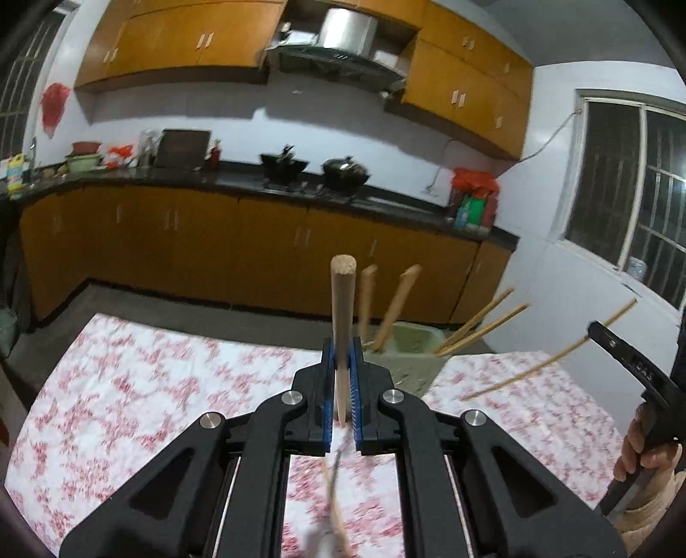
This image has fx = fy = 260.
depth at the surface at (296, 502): 8 in
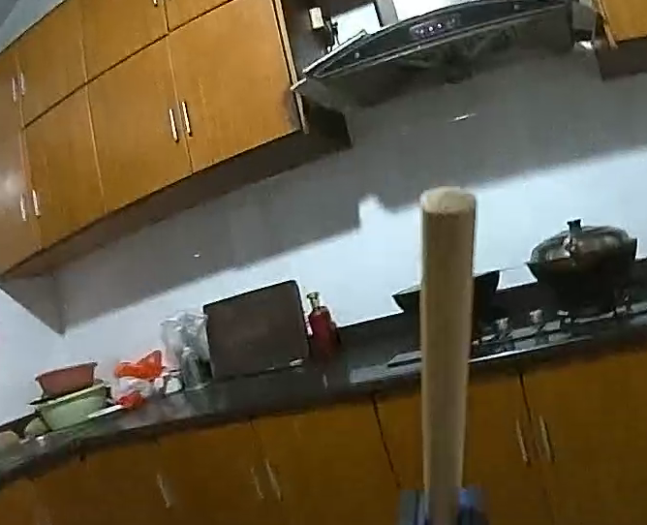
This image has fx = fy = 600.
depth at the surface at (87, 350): 104 in
